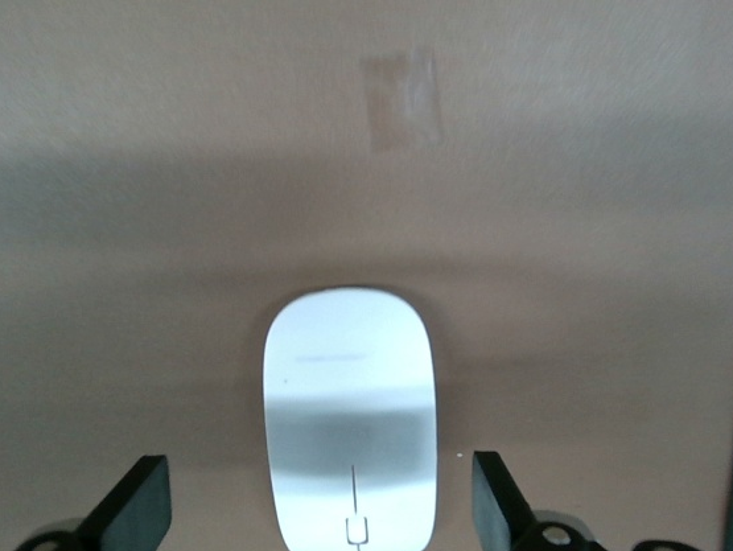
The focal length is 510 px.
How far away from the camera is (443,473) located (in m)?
0.201

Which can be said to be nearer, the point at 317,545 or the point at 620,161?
the point at 620,161

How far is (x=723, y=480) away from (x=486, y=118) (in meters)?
0.174

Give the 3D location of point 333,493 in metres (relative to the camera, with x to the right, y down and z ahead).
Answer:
(-0.012, 0.079, 0.185)

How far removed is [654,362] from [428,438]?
9.0 centimetres

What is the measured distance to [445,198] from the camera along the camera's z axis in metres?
0.172

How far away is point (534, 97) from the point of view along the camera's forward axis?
16.5 centimetres

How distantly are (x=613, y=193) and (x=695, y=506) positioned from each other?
5.37 inches

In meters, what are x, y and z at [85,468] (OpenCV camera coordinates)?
(-0.108, 0.074, 0.194)

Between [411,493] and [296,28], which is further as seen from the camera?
[411,493]

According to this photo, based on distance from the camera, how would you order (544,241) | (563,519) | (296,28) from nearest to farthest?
(296,28)
(544,241)
(563,519)

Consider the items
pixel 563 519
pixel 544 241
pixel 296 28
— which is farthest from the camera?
pixel 563 519

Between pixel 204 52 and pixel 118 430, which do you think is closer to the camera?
pixel 204 52

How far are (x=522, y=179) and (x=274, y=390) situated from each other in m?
0.110

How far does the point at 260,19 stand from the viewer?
6.11 inches

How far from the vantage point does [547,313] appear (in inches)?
7.28

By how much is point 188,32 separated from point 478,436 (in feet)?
0.569

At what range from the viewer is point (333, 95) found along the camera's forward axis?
6.39 inches

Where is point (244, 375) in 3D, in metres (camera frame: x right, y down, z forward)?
(-0.044, 0.037, 0.187)

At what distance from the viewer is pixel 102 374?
0.604ft

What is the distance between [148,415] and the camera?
18.9cm

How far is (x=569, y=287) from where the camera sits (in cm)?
18.3

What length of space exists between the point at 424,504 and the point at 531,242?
0.102 meters
